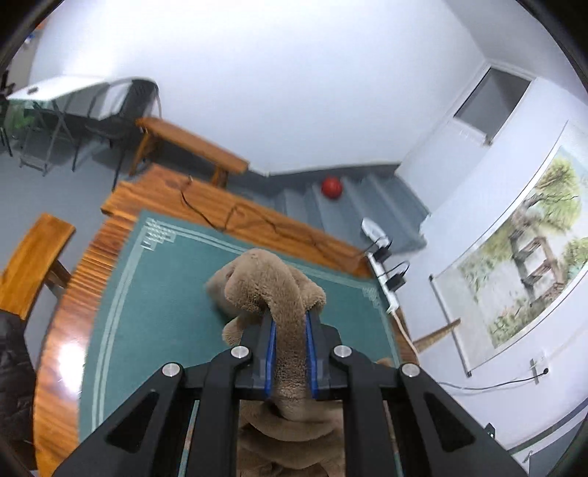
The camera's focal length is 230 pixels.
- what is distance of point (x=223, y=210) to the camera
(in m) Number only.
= 0.62
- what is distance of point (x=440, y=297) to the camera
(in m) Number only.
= 1.32
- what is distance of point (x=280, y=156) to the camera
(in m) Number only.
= 1.90
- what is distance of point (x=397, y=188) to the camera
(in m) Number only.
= 2.04
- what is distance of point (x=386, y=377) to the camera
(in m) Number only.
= 0.07
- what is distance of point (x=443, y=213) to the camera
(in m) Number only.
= 1.49
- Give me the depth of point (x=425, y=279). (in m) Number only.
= 1.49
